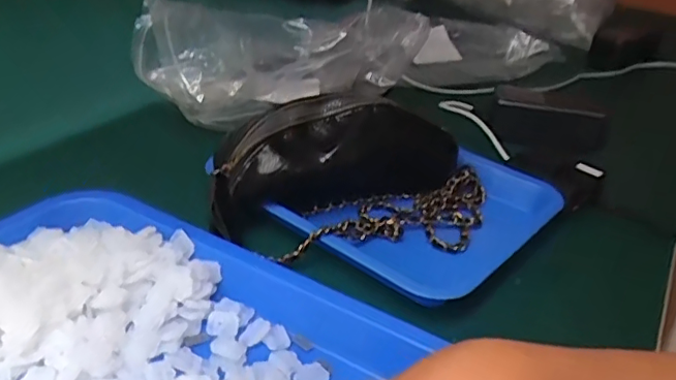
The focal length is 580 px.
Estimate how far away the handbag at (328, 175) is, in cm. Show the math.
Opposite edges: (210, 205), (484, 189)
Real size ≈ 23.8 cm
Apparent size = √((484 − 210)² + (205 − 189)²) = 274 px
Distance from the camera = focal length × real size ÷ apparent size = 580 × 23.8 ÷ 274 = 50.4 cm
